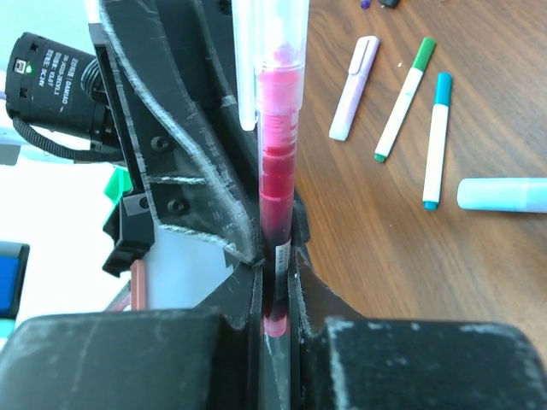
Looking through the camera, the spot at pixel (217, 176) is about 11 centimetres away.
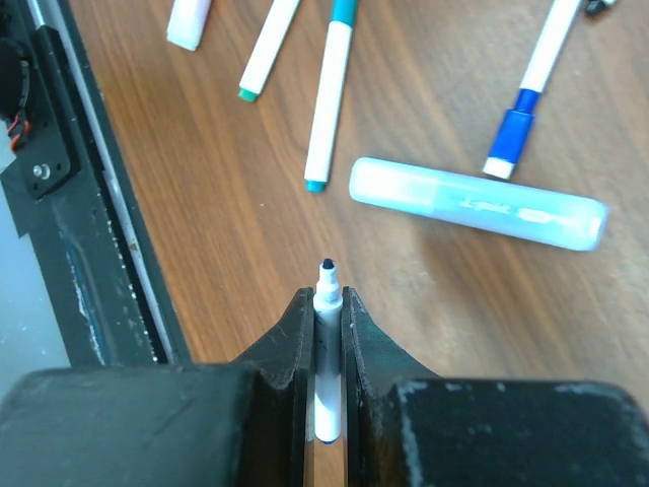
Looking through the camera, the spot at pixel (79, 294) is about 35 centimetres away.
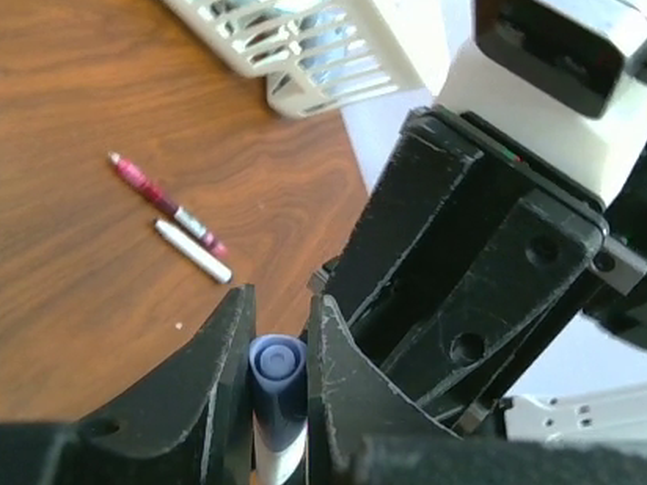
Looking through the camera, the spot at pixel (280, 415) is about 12 centimetres away.
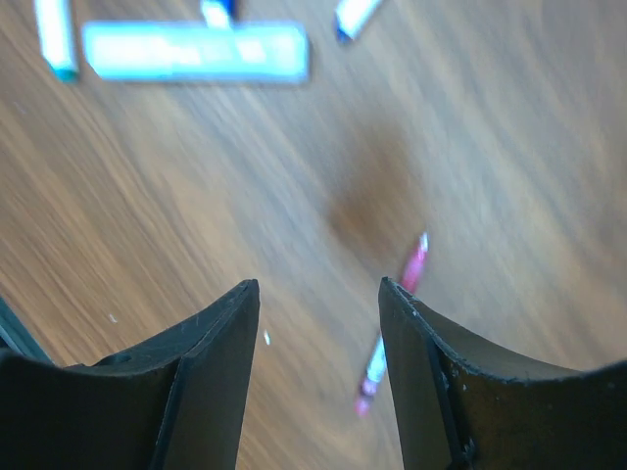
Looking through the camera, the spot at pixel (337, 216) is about 22 centimetres away.
